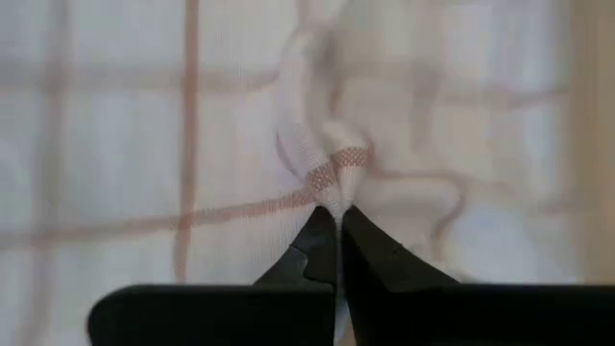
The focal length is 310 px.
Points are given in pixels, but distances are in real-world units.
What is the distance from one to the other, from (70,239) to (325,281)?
0.122 m

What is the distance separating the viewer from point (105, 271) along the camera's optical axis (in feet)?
0.422

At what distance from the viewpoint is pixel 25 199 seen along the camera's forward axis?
0.126 meters

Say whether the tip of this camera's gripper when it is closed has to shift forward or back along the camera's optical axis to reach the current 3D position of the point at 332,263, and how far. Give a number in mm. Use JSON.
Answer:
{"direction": "back", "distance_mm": 41}

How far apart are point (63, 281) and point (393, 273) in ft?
0.440

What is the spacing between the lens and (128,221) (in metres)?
0.132

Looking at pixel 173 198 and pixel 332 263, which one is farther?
pixel 173 198

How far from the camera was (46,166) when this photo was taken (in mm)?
129

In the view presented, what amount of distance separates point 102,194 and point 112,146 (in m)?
0.021

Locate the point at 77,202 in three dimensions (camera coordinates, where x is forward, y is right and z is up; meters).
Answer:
(0.129, -0.096, -0.012)

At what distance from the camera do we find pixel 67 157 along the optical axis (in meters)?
0.131

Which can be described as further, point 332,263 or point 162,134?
point 162,134

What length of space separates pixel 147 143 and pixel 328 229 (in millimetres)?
97

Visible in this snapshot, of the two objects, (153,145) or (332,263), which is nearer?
(332,263)

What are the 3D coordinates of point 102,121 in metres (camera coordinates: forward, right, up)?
(0.135, -0.089, 0.023)

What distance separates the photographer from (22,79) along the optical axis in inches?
5.12

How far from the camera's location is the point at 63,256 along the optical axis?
126 mm

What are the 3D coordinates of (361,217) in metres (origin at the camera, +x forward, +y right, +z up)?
(0.095, 0.017, -0.013)

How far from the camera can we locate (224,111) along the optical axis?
5.69 inches

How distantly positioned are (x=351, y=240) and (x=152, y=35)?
13.0 centimetres

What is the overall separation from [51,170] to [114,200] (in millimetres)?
28

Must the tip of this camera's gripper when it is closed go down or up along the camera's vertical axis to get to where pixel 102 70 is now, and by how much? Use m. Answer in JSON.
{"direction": "up", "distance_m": 0.064}

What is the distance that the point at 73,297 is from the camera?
4.94 inches

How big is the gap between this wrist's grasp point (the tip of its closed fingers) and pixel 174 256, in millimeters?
74

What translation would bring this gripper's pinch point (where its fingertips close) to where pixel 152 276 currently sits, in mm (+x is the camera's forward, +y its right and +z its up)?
(22, -76, -25)
